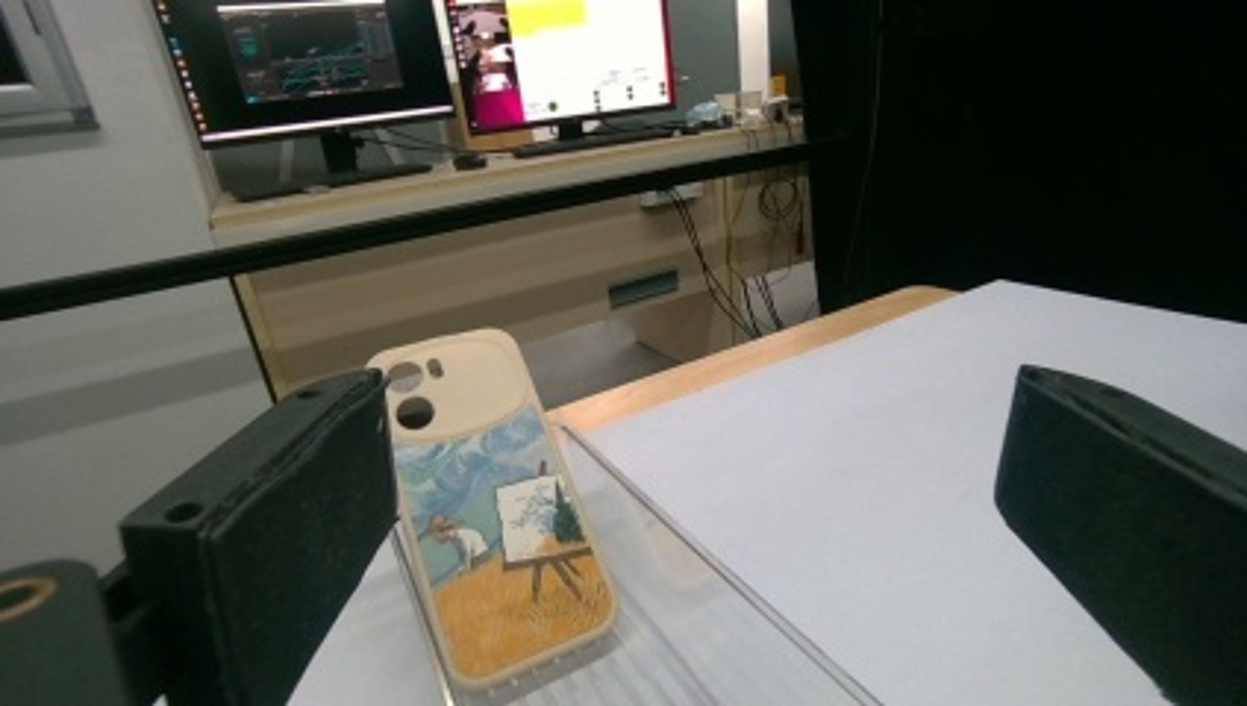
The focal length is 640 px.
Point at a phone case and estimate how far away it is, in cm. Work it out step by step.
Pixel: (513, 580)
Opposite edges: (420, 346), (541, 659)
Span in the image = √((541 − 420)² + (659 − 346)²) = 336 px
Actual span ≈ 16.2 cm
Depth = focal length × actual span / span in the image = 640 × 16.2 / 336 = 30.9 cm
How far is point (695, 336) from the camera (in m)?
2.033
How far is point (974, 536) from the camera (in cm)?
32.8
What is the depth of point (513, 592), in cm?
27.9
